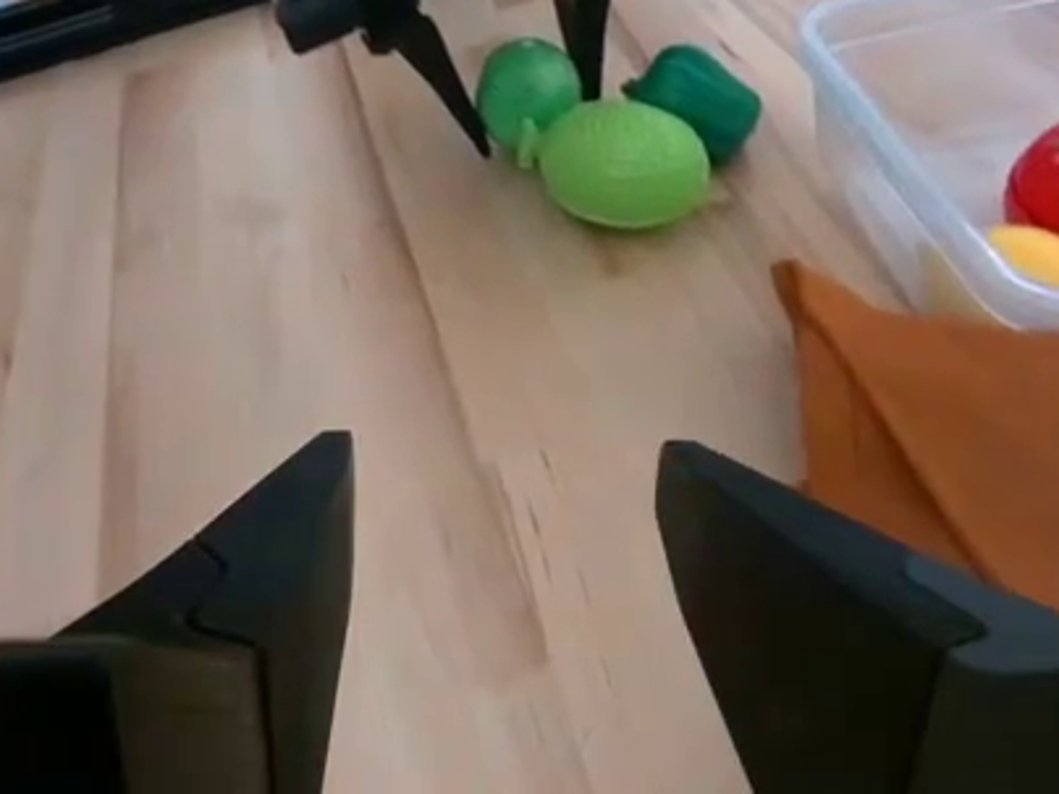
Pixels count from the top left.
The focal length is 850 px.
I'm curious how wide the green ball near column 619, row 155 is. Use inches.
2.2 in
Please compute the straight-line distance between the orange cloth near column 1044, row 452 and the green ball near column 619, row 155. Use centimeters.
17.5 cm
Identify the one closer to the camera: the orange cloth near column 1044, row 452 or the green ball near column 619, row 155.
the orange cloth
